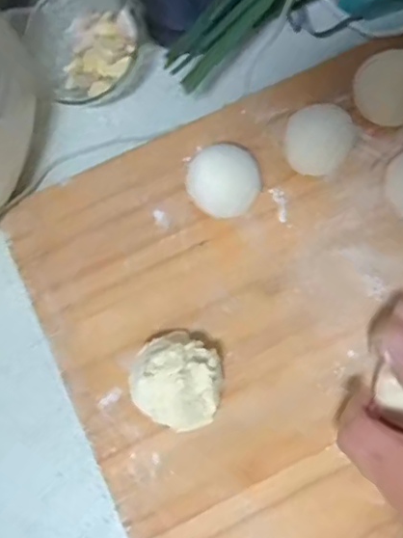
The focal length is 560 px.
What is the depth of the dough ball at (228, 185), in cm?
48.8
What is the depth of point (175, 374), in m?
0.424
